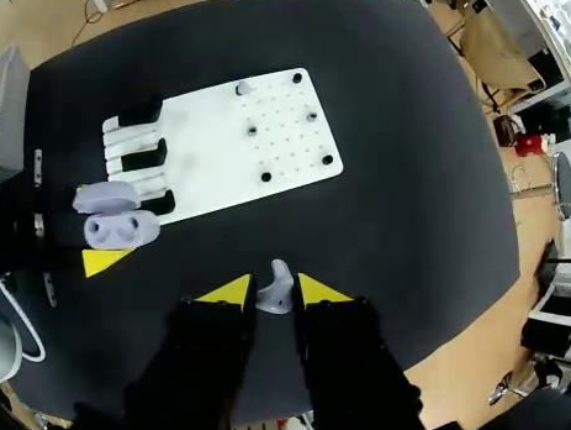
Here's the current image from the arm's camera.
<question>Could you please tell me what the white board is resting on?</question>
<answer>The white board is resting on a dark table.</answer>
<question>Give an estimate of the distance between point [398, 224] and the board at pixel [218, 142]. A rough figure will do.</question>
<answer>26 cm.</answer>
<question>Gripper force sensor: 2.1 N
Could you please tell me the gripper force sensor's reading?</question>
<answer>2.1 N</answer>
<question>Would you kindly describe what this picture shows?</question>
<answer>A gripper with yellow-tipped fingers is around a small pale grey piece above a dark table, with a white pegged board and other pale grey parts nearby.</answer>
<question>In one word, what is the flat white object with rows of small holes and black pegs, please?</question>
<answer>Board</answer>
